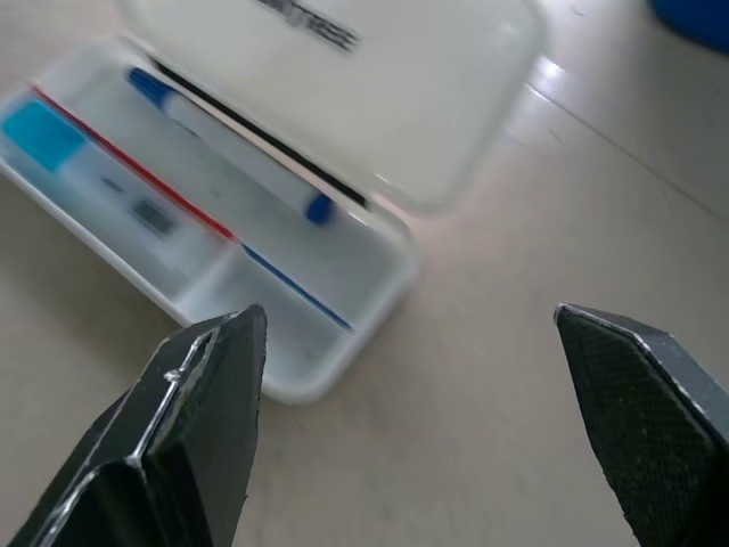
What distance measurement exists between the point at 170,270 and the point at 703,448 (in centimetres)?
17.9

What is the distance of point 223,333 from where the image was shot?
7.8cm

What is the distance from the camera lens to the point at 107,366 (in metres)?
0.179

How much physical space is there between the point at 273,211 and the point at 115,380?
0.094 m

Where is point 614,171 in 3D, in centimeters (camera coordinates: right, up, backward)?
(12.5, 5.0, -21.8)

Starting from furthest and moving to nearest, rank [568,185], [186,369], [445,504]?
[568,185] > [445,504] > [186,369]

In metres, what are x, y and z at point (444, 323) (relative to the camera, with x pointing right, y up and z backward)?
(0.036, -0.020, -0.187)

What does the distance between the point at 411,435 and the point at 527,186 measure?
0.126 m

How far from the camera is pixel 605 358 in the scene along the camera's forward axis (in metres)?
0.080

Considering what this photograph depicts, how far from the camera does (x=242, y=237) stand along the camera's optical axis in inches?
7.64

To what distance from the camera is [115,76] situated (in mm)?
228

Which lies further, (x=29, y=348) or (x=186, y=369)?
(x=29, y=348)

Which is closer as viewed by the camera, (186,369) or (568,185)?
(186,369)

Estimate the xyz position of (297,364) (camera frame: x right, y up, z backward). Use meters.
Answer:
(-0.024, -0.036, -0.177)

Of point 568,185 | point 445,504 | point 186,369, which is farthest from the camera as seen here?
point 568,185

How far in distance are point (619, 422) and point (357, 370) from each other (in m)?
0.113

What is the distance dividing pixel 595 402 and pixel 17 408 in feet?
0.663

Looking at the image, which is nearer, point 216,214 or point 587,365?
point 587,365

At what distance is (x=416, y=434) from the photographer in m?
0.171

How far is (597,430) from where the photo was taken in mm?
83

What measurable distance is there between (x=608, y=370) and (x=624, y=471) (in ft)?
0.054

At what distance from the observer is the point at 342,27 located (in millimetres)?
176

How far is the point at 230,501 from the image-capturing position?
71 mm
